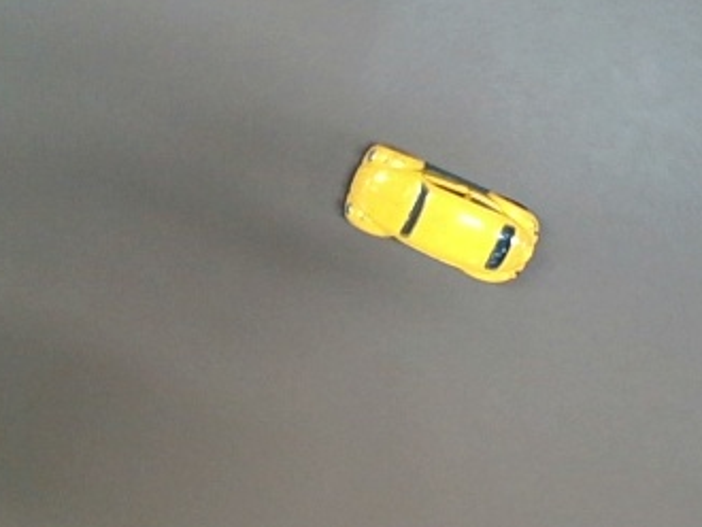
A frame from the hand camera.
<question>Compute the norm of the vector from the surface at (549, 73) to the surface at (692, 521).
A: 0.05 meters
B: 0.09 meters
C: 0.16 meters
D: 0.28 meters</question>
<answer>D</answer>
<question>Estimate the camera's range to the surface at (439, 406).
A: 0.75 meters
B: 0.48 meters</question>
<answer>B</answer>
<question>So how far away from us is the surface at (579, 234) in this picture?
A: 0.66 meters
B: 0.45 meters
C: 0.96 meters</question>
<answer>B</answer>
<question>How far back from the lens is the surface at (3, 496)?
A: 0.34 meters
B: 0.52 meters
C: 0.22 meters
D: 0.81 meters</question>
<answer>B</answer>
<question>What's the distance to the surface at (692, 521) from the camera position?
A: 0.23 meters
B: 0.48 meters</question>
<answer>B</answer>
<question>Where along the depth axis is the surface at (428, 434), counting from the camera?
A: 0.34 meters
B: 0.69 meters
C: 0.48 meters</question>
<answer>C</answer>
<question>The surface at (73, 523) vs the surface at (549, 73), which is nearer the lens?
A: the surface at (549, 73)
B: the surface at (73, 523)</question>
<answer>A</answer>
